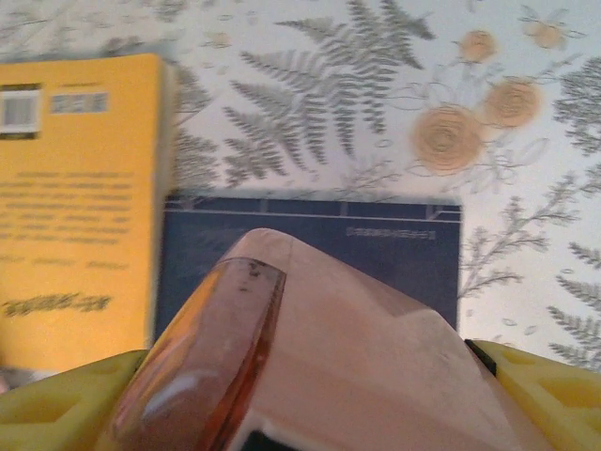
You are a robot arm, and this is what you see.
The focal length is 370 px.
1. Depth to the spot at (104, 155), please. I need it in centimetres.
23.8 cm
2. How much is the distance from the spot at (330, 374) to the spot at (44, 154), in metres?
0.266 m
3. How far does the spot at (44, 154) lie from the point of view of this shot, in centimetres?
24.6 cm
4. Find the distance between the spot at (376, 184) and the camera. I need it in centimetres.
22.4 cm
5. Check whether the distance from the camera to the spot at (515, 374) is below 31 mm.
nope
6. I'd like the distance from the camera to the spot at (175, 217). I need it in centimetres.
23.8 cm
